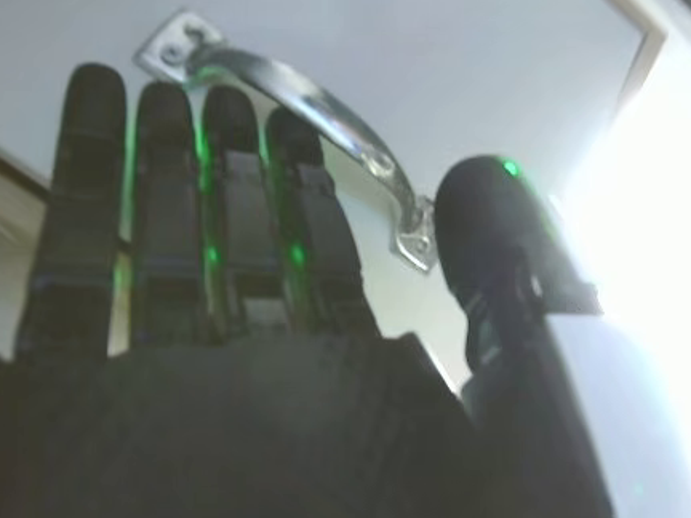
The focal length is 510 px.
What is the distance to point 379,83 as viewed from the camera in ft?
0.793

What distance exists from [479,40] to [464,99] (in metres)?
0.035

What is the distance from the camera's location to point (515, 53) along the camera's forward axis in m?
0.266

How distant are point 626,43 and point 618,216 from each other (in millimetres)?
238

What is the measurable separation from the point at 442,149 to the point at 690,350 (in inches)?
16.17

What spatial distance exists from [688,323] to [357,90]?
0.448m

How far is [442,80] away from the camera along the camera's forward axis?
0.825 ft

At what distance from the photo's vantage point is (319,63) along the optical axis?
0.768ft

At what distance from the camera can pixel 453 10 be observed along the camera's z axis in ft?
0.850

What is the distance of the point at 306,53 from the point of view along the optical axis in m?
0.233

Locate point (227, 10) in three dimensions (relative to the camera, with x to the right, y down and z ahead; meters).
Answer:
(-0.051, -0.109, 0.225)

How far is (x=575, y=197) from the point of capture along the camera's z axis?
264 mm

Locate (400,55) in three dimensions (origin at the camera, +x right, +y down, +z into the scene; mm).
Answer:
(27, -98, 247)

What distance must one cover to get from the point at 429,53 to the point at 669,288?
1.286 feet

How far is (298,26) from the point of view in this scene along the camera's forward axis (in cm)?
23.4

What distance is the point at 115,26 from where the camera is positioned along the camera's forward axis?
0.208 metres

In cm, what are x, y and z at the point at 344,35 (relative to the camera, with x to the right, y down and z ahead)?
(0.0, -10.4, 24.0)

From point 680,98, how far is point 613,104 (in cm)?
34.3
